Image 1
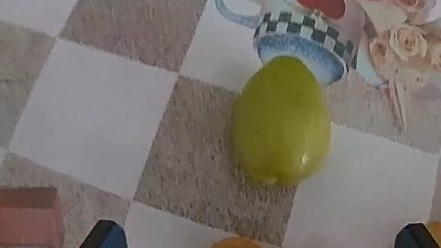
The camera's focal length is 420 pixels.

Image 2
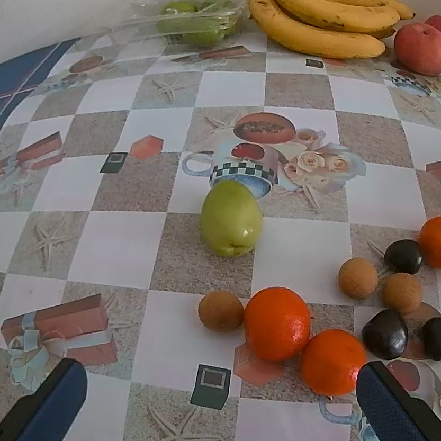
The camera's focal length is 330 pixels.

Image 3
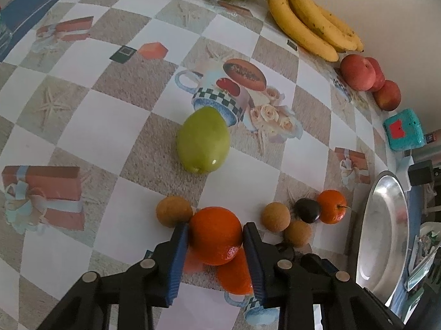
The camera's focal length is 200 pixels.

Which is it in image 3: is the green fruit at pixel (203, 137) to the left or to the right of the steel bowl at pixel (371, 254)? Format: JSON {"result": "left"}
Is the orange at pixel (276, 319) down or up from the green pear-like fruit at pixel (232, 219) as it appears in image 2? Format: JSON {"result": "down"}
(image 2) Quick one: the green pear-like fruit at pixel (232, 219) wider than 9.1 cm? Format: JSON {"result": false}
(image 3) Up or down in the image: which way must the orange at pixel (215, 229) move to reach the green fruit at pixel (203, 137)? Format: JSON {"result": "up"}
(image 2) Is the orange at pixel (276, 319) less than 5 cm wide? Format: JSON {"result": true}
